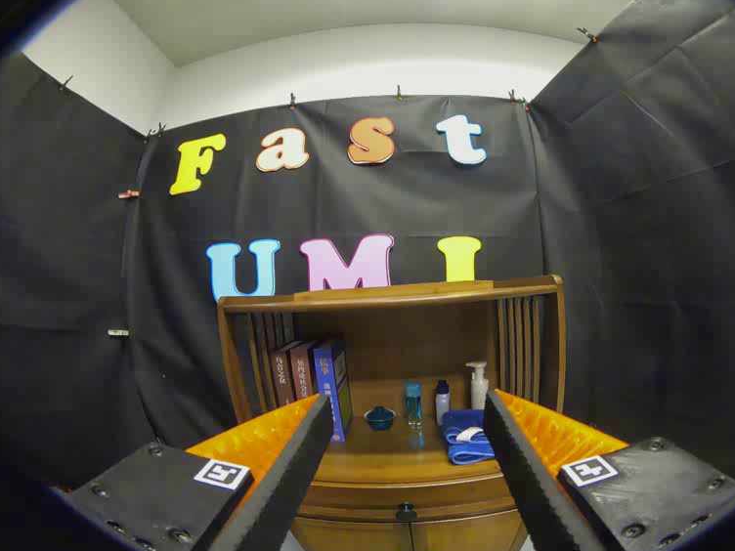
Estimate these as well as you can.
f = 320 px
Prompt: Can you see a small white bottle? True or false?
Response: True.

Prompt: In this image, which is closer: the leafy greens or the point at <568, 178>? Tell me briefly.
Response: I can't see the leafy greens here.

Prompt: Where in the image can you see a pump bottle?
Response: <477, 384>

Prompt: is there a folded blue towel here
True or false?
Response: True.

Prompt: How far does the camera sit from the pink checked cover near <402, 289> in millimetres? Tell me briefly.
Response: I can't tell, because I don't see any pink checked cover.

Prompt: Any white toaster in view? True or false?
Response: False.

